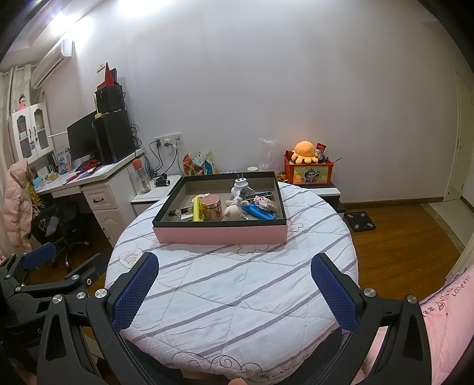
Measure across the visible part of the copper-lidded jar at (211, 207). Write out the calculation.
True span ≈ 4.4 cm
Opposite edges: (203, 209), (221, 206)
Apparent span = √((221 - 203)² + (209 - 206)²) = 18 px
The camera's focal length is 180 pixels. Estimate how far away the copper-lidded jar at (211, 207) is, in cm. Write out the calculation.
Distance from the camera = focal length × true span / apparent span = 180 × 4.4 / 18 = 44.0 cm
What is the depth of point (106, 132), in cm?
98.0
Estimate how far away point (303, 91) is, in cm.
107.5
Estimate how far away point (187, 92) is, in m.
1.147
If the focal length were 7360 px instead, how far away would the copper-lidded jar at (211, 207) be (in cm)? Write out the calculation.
Distance from the camera = focal length × true span / apparent span = 7360 × 4.4 / 18 = 1799.1 cm
